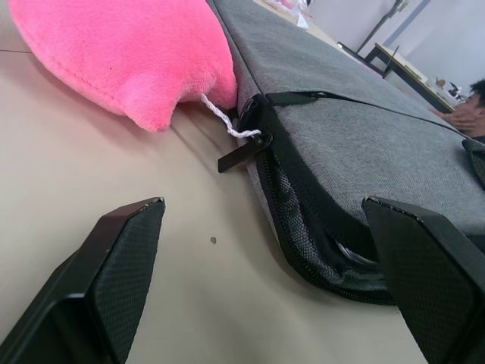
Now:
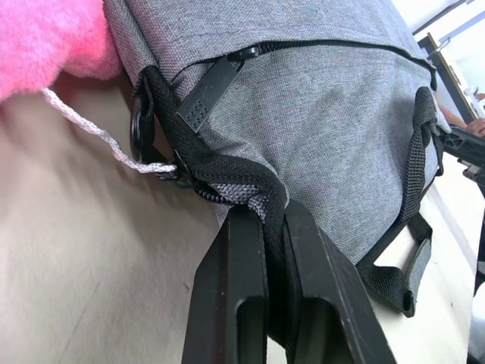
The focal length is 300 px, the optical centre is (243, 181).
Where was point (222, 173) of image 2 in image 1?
moved
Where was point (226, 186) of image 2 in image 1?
moved
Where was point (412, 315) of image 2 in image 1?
out of view
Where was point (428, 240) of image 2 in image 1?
out of view
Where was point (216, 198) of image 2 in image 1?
on the gripper
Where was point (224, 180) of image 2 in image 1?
moved
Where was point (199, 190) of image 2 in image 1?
on the gripper
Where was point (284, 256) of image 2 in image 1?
on the gripper
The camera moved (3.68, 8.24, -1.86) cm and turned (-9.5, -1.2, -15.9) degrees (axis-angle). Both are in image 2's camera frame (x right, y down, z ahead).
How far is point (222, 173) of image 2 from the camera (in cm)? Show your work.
Same point in image 1: it moved, so can't triangulate
Estimated depth ≈ 8.1 cm
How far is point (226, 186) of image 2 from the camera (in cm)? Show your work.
Same point in image 1: it moved, so can't triangulate
Estimated depth ≈ 8.2 cm
